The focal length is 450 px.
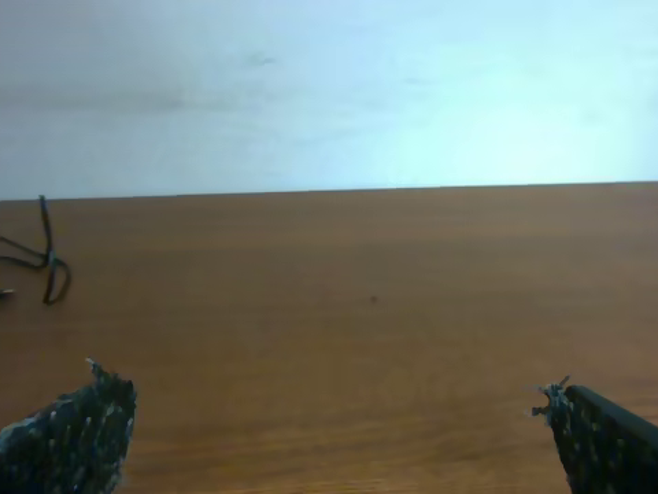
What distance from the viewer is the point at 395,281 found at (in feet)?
1.434

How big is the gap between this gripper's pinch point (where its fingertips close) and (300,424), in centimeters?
21.9

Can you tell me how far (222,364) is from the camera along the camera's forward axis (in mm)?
347

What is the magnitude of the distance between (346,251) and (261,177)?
0.668 ft

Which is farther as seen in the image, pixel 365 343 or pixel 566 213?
pixel 566 213

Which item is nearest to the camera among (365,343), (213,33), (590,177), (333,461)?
(333,461)

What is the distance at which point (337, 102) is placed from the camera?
1.900ft

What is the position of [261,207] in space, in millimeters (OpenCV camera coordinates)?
(-88, -51, 593)

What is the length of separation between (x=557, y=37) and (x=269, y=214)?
0.429 meters

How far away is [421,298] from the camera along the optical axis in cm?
41.4

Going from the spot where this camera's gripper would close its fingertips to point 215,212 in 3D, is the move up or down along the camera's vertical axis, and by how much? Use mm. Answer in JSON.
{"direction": "up", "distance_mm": 79}

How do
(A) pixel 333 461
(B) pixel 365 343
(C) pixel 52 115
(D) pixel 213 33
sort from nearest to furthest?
(A) pixel 333 461
(B) pixel 365 343
(D) pixel 213 33
(C) pixel 52 115

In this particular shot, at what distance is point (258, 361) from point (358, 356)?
0.078m

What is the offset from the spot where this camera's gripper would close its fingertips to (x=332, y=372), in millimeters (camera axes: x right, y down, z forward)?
(-1, 61, 241)

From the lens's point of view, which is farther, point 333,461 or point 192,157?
point 192,157

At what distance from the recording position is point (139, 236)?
53.0 centimetres

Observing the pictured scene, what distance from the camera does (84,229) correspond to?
546 millimetres

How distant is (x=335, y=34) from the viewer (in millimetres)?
539

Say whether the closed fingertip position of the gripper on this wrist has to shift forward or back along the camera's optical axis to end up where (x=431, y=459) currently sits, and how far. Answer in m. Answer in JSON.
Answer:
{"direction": "forward", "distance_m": 0.176}

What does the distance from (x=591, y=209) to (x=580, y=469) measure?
579 millimetres

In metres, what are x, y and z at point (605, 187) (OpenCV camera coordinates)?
(0.411, -0.089, 0.636)

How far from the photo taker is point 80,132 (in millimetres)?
587

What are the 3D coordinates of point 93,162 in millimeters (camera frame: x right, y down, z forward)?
(-312, -112, 607)

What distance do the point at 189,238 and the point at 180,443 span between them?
282 mm

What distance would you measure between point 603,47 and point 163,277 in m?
0.604

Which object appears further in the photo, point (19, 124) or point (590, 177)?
point (590, 177)

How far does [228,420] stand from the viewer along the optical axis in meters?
0.302
